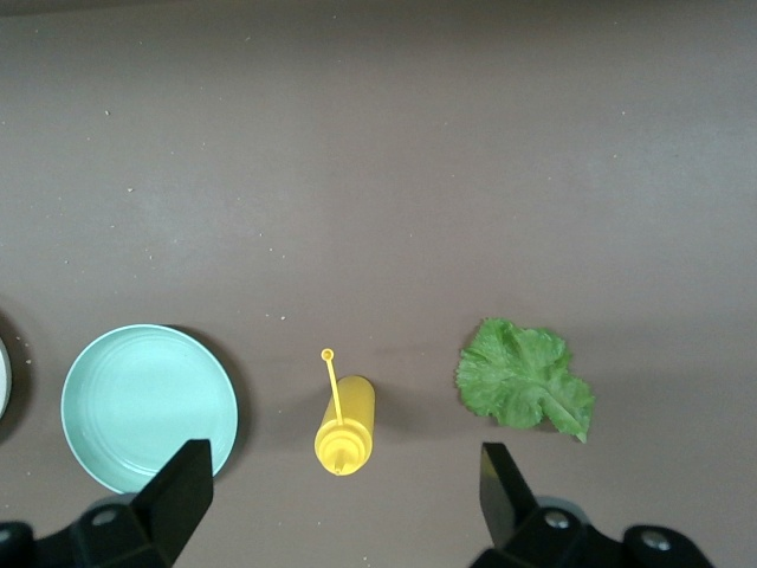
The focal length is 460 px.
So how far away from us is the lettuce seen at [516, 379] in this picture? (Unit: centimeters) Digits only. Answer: 49.4
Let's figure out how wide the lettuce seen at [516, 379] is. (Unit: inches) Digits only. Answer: 5.6
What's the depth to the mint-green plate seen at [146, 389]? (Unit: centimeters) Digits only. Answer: 52.0
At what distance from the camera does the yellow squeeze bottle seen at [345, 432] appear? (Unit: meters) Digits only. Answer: 0.367
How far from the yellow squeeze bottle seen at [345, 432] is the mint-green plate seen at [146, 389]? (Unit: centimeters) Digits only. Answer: 28.5
